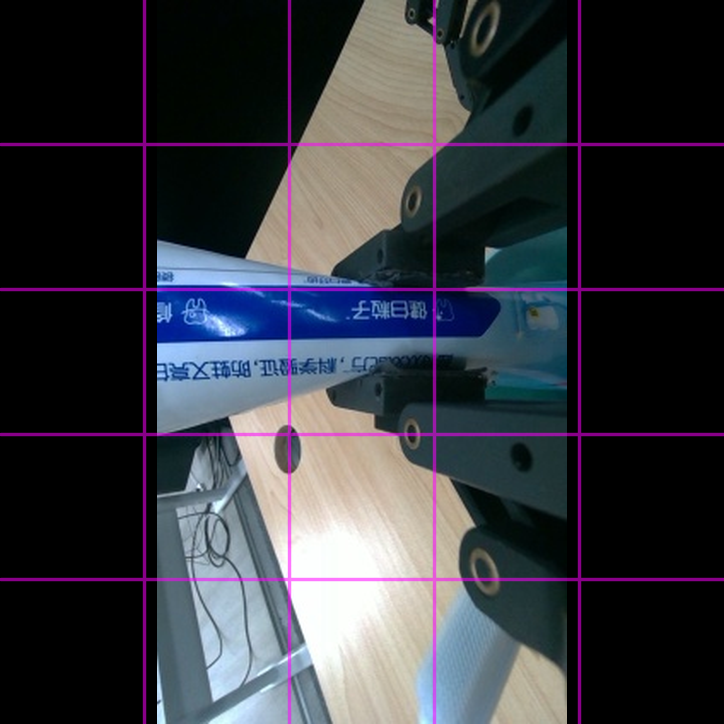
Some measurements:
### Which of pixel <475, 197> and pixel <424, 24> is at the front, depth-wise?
pixel <475, 197>

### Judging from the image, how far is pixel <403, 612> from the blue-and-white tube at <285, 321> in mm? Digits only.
265

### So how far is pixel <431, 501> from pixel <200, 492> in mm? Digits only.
1663

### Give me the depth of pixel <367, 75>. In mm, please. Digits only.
340

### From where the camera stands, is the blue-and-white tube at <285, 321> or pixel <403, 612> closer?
blue-and-white tube at <285, 321>

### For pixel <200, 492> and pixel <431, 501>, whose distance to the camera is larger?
pixel <200, 492>

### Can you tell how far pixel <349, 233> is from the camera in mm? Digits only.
340

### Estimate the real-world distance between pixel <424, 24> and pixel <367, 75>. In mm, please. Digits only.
127

